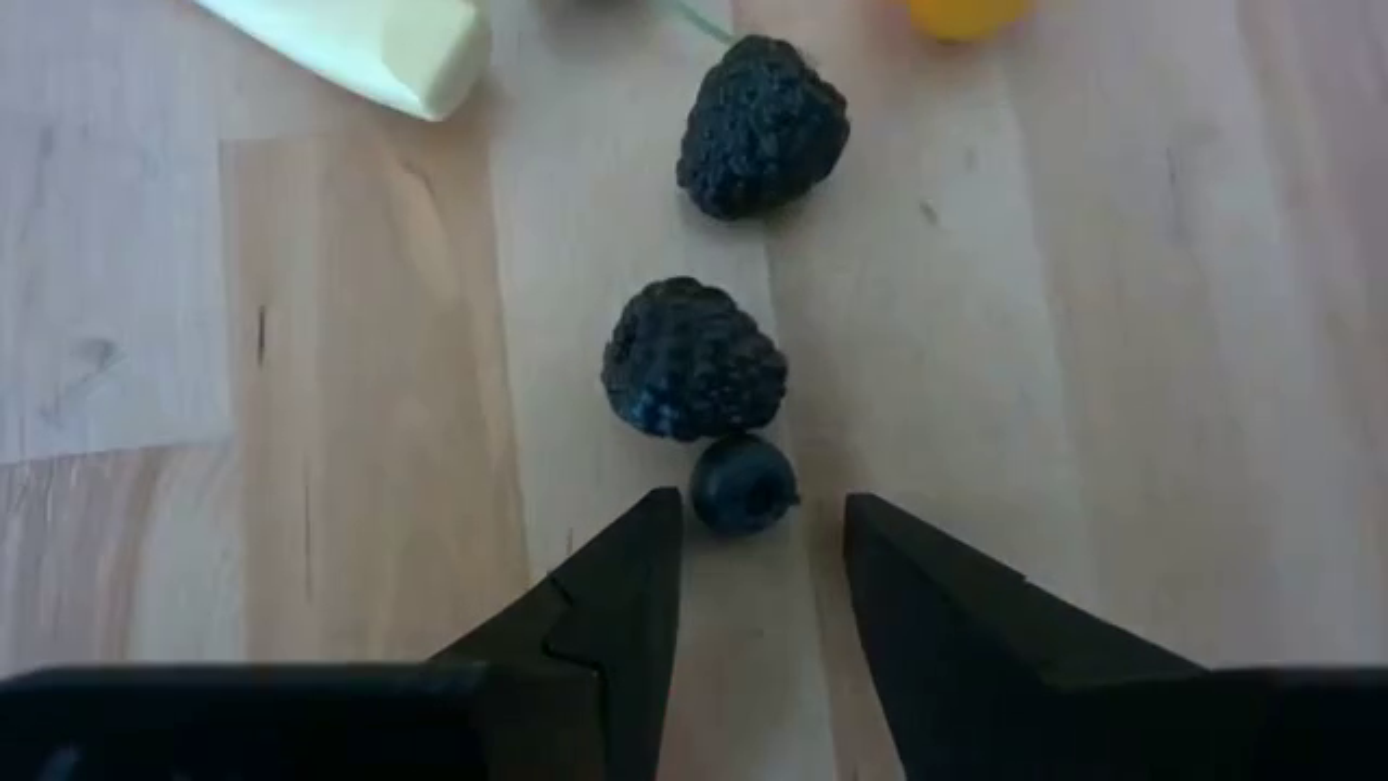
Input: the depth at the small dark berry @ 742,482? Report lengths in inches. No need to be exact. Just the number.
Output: 4
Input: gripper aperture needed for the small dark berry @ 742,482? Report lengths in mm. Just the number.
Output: 16
